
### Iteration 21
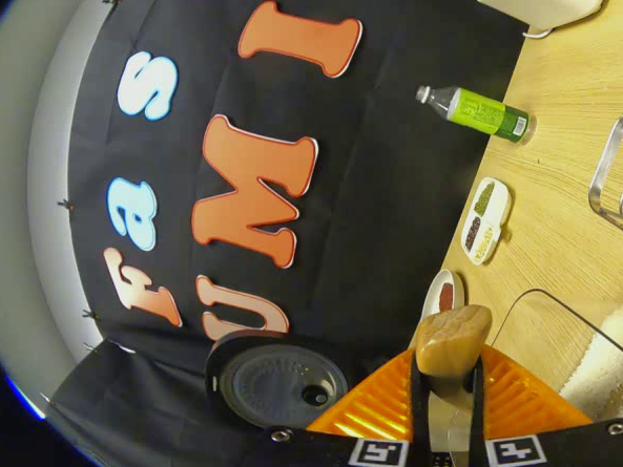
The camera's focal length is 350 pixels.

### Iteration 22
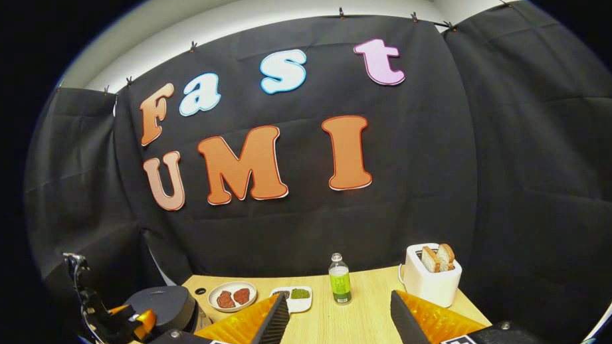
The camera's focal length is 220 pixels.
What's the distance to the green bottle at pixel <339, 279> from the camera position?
Around 54.2 centimetres
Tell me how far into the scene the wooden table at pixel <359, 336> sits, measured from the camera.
Around 37.5 centimetres
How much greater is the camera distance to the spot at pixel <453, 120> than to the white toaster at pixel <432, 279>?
Around 33.6 centimetres
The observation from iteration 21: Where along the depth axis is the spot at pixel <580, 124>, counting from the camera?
Around 30.2 centimetres
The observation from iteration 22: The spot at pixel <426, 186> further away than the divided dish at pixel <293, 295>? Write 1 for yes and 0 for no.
1
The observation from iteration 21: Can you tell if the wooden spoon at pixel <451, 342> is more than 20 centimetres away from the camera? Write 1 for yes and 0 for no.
0
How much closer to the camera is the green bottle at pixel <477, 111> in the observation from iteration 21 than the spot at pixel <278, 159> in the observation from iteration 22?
37.5 centimetres
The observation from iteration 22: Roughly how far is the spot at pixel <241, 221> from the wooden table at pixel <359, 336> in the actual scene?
Around 67.2 centimetres
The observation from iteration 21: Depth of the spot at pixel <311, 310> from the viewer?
Around 98.5 centimetres
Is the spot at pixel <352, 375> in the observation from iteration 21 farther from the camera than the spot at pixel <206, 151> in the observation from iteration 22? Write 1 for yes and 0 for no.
0
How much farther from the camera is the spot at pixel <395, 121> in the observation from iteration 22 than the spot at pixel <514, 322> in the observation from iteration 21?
35.8 centimetres
